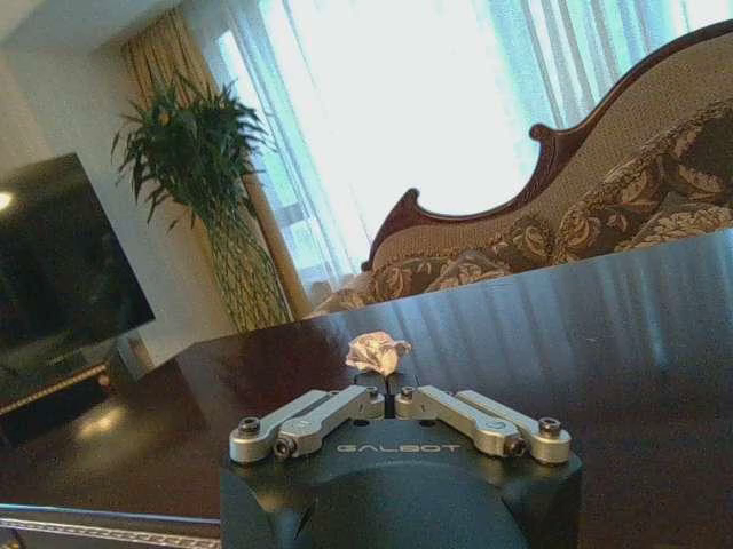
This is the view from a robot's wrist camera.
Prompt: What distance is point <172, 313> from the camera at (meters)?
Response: 2.77 m

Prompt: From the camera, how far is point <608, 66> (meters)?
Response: 2.02 m

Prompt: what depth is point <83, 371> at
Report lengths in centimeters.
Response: 216 cm

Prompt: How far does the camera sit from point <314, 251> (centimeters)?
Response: 292 cm

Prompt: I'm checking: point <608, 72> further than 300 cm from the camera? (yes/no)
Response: no

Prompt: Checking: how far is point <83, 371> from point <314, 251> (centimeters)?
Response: 145 cm

